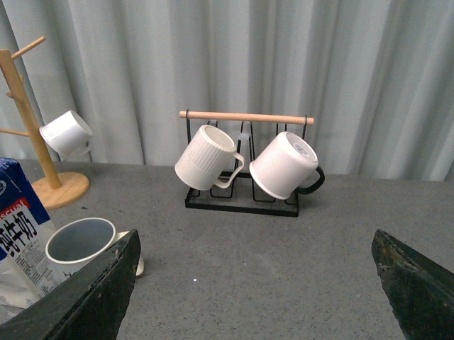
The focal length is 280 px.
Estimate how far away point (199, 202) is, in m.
0.57
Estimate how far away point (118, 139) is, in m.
0.69
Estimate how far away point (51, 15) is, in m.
0.57
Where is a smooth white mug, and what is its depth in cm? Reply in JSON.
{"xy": [79, 241], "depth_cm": 38.6}
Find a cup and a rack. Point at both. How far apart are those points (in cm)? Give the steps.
Cup: at (208, 154), depth ≈ 48.3 cm
Rack: at (245, 197), depth ≈ 59.2 cm
Offset in the image plane ≈ 10.9 cm
Depth offset = 59.2 - 48.3 = 10.9 cm
Total distance = sqrt(offset in the image plane^2 + depth offset^2) = sqrt(10.9^2 + 10.9^2) = 15.4 cm
